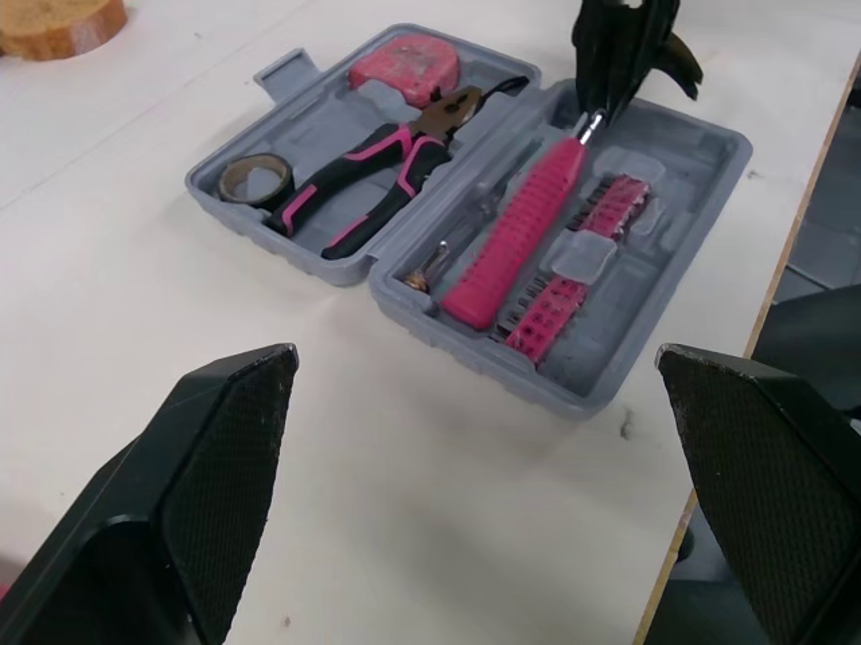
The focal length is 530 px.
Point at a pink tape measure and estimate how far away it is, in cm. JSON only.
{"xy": [398, 61], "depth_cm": 34.5}
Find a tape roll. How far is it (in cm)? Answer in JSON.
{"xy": [256, 175], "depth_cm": 30.3}
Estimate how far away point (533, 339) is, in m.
0.229
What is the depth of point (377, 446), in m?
0.217
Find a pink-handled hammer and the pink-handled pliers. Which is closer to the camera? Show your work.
Pink-handled hammer: pixel (518, 229), depth ≈ 25.9 cm
Pink-handled pliers: pixel (413, 169), depth ≈ 29.0 cm
Compare the depths: 25.9 < 29.0
Closer: pink-handled hammer
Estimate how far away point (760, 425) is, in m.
0.072
